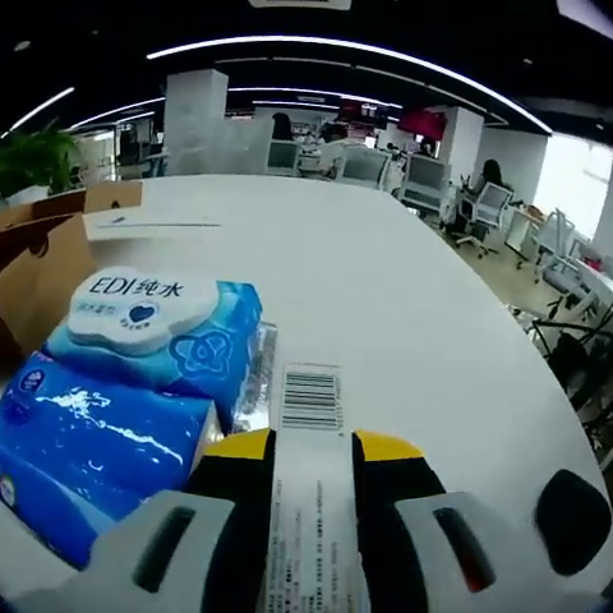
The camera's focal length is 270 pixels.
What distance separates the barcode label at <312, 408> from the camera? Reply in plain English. The distance between the camera and the barcode label at <312, 408> comes out to 17.5 centimetres.
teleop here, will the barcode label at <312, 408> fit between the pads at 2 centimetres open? no
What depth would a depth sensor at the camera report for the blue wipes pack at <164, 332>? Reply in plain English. The camera sees the blue wipes pack at <164, 332> at a depth of 12.6 centimetres.
